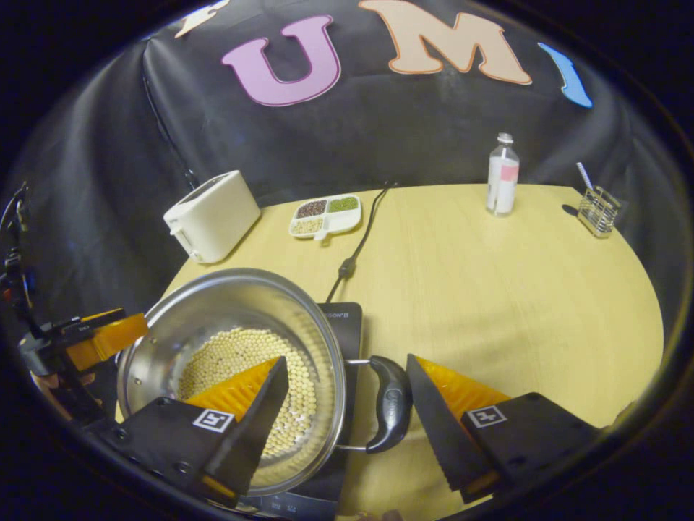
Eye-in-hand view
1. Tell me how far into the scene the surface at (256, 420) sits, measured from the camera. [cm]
I'd estimate 7.5 centimetres.
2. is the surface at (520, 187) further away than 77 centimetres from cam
no
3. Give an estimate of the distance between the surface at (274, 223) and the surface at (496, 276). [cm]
Straight line: 48.9 centimetres.
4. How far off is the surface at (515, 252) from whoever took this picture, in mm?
Roughly 325 millimetres from the viewpoint.
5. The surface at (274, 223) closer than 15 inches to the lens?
no
